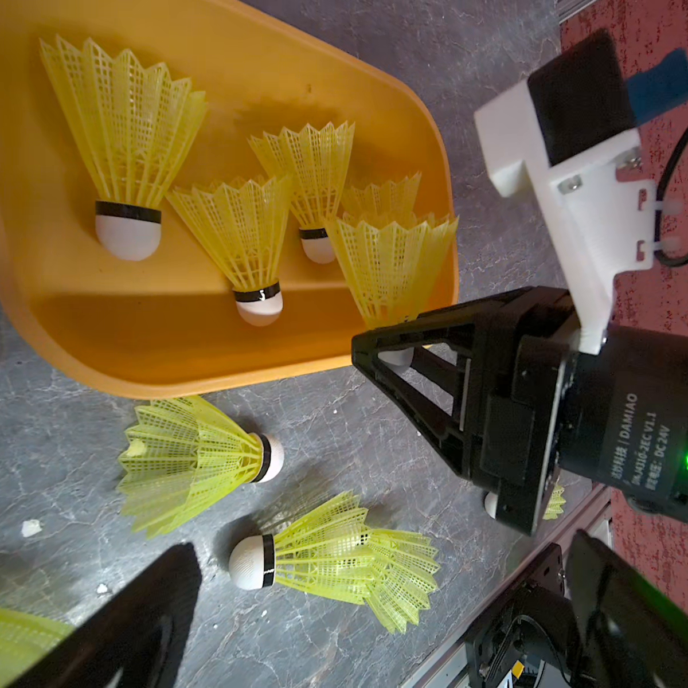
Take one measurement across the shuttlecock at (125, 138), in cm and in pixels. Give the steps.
Actual span ≈ 5.5 cm
Edge pixels: (81, 153), (204, 114)
Span in pixels = √((204 − 81)² + (153 − 114)²) = 129 px
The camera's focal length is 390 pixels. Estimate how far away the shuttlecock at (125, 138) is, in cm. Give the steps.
Depth = focal length × actual span ÷ span in pixels = 390 × 5.5 ÷ 129 = 16.6 cm
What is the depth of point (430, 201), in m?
0.289
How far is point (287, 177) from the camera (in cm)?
20.1
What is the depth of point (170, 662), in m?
0.083
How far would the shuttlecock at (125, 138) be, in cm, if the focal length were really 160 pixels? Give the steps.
Depth = focal length × actual span ÷ span in pixels = 160 × 5.5 ÷ 129 = 6.8 cm
